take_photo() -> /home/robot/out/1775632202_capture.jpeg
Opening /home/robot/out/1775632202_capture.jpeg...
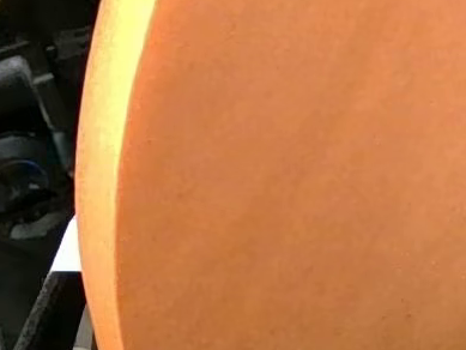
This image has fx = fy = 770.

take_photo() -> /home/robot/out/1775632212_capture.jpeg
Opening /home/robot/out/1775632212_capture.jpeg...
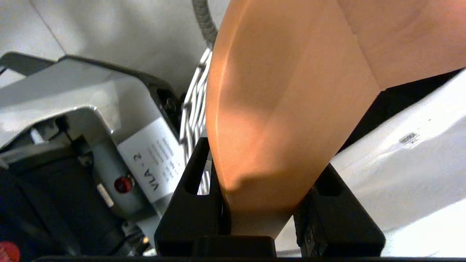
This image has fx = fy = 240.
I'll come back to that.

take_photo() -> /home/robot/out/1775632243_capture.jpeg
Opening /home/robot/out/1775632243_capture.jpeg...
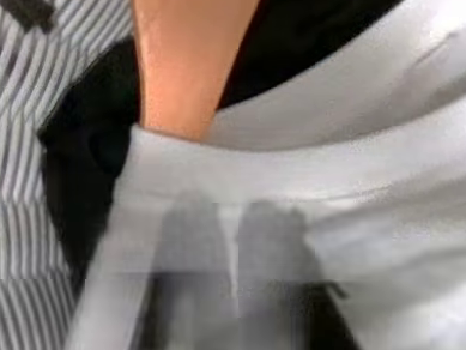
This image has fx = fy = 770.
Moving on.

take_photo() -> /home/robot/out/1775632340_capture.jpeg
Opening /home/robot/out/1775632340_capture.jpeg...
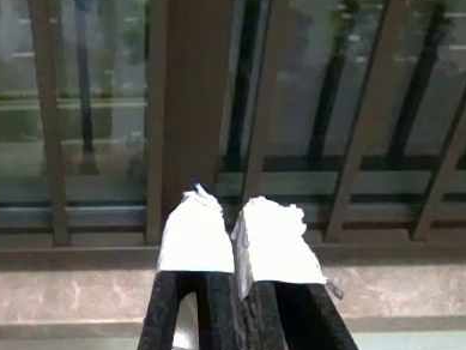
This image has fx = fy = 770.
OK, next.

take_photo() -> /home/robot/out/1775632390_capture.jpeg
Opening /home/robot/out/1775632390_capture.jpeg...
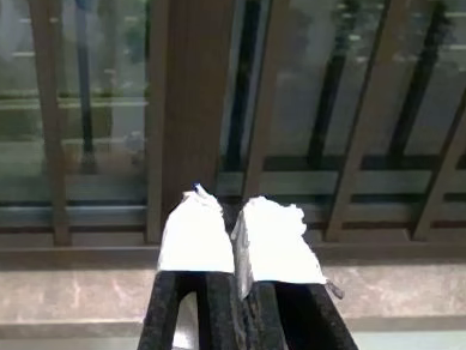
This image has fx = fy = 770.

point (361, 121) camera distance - 946 mm.
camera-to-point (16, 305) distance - 1047 mm.
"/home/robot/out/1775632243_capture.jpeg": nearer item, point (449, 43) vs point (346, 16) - Point (449, 43).
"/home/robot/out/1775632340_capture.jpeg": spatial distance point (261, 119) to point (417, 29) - 196 mm.
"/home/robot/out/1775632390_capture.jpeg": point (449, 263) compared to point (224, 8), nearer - Point (224, 8).
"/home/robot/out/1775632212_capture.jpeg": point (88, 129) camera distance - 392 mm.
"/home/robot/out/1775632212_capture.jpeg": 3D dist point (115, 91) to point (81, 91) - 59 mm.
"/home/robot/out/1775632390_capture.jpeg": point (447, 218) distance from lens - 1121 mm.
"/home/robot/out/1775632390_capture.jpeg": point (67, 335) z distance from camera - 1065 mm.
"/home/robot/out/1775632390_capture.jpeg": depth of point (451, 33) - 903 mm.
